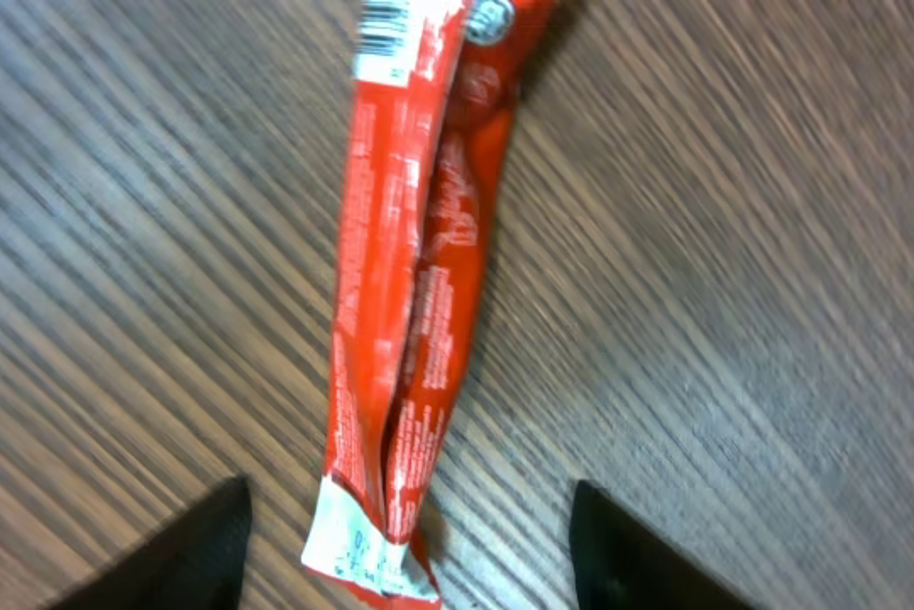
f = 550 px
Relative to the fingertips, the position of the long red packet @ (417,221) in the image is higher.
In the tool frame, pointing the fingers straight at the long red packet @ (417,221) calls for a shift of 1 mm right and 47 mm up.
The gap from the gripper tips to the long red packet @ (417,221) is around 49 mm.
